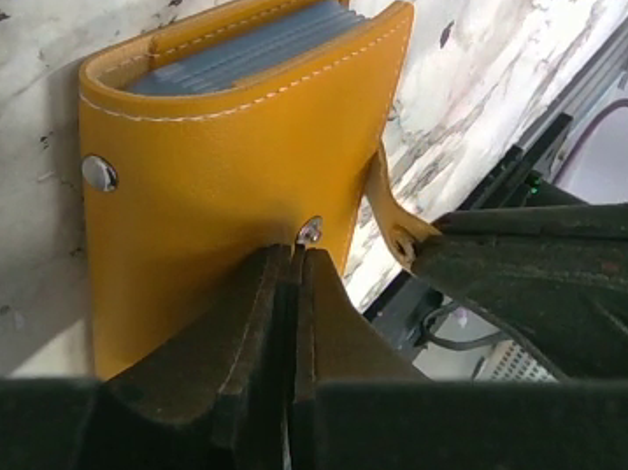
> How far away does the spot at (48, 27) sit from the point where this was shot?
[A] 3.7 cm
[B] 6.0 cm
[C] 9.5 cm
[C] 9.5 cm
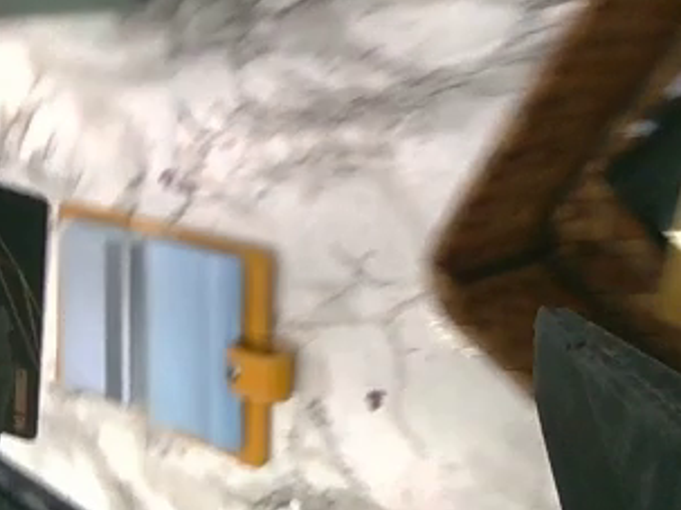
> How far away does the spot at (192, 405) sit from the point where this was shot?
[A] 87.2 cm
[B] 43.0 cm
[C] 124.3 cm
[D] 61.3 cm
[B] 43.0 cm
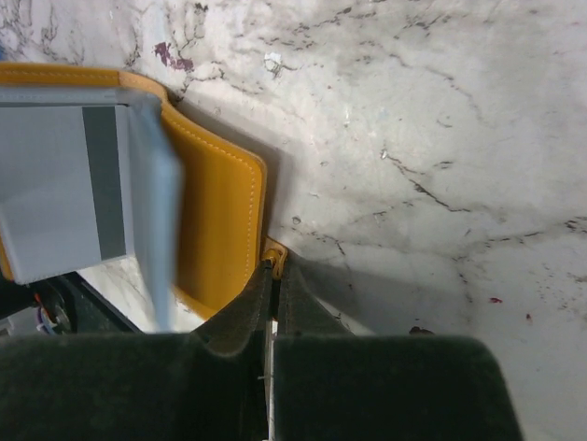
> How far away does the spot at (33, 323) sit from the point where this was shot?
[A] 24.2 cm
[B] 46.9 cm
[B] 46.9 cm
